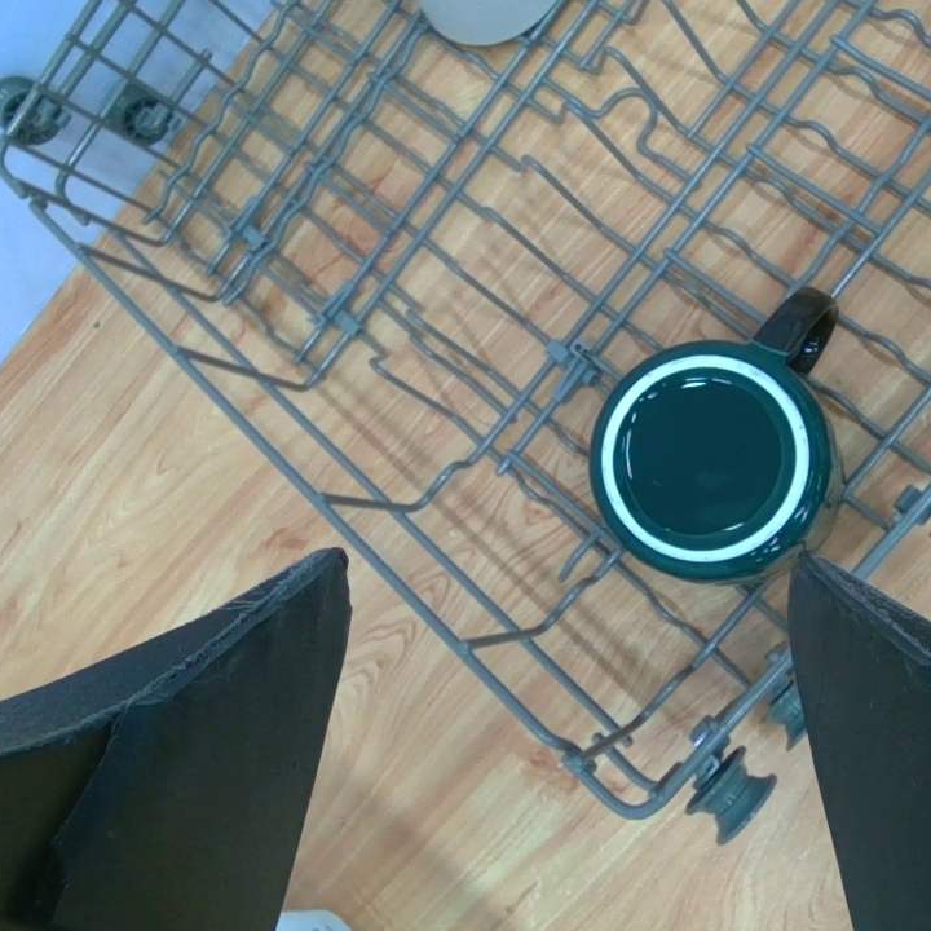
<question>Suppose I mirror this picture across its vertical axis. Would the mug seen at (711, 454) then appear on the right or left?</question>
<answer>left</answer>
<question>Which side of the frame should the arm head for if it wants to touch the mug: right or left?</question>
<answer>right</answer>
